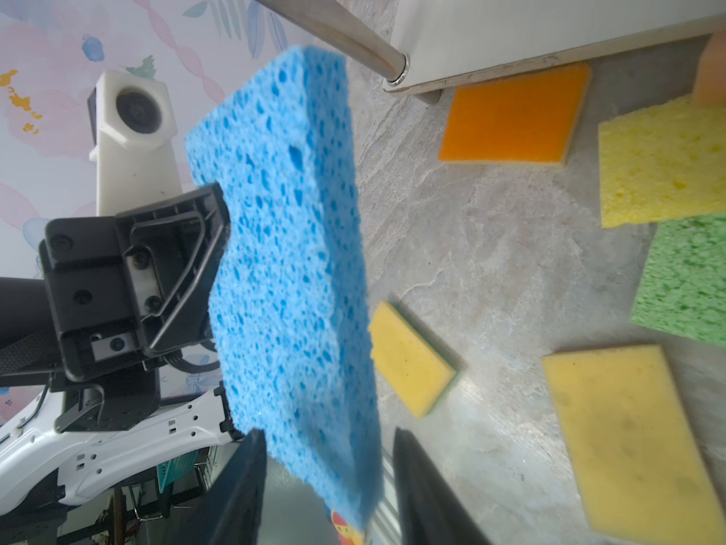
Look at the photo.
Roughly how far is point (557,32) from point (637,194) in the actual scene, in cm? About 11.8 cm
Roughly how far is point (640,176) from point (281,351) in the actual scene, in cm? About 24.4 cm
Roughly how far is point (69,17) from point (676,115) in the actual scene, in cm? About 67.8 cm
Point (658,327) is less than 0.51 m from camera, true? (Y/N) Y
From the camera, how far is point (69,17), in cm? About 38.6 cm
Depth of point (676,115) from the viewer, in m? About 0.216 m
